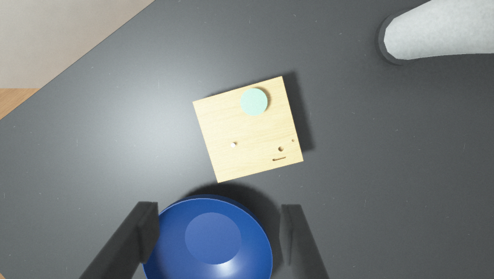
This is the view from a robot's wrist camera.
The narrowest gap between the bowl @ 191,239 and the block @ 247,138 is 1 in.
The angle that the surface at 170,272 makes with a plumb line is 45°.
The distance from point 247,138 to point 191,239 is 10 in.
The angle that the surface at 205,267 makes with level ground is 25°.
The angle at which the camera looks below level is 79°.
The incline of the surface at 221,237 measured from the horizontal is 0°.
